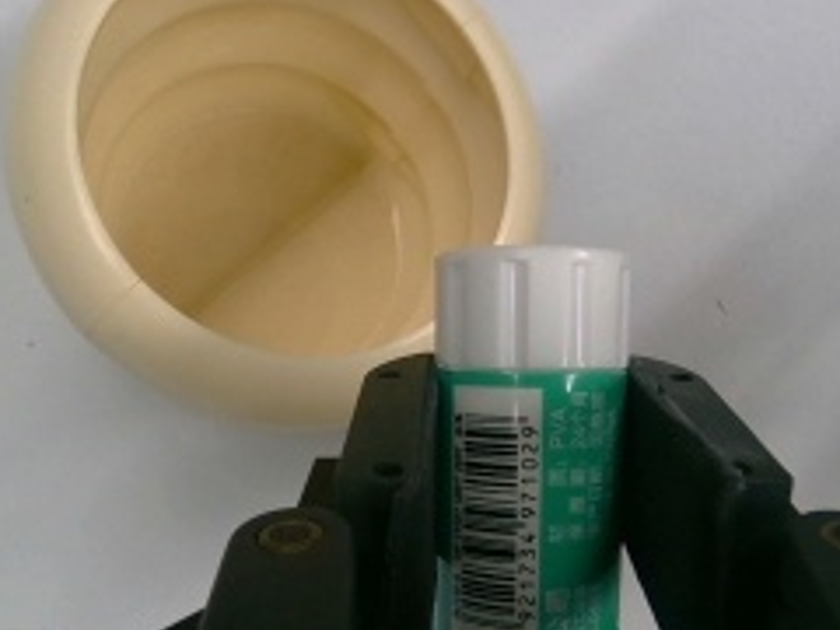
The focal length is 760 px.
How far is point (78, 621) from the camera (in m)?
0.211
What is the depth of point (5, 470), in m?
0.205
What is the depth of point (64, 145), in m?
0.122
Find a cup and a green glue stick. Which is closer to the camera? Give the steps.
Cup: pixel (271, 141), depth ≈ 22.3 cm
Green glue stick: pixel (533, 309), depth ≈ 8.0 cm
Compare the depths: 8.0 < 22.3
Answer: green glue stick
